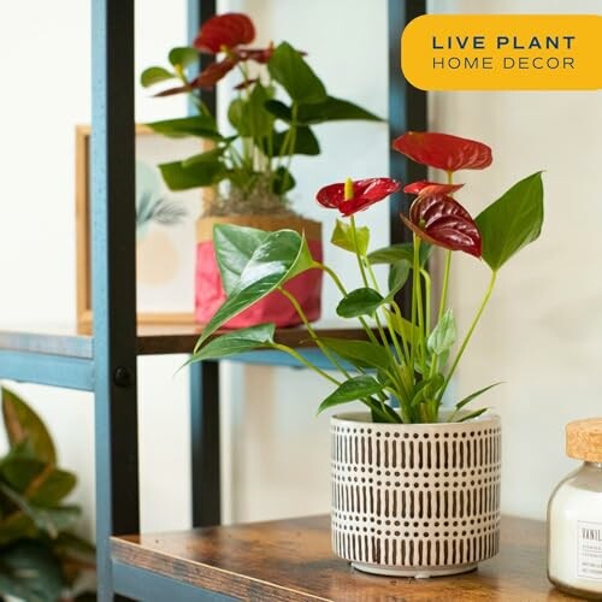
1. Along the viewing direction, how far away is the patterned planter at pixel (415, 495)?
Around 152.4 centimeters.
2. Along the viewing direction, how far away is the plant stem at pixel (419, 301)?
Around 155.5 centimeters.
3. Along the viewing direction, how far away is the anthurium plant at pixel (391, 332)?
Around 153.3 centimeters.
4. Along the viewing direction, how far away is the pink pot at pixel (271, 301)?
Around 182.4 centimeters.
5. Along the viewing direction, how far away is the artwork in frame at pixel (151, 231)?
Around 213.9 centimeters.
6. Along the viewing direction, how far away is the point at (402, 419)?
Around 155.9 centimeters.
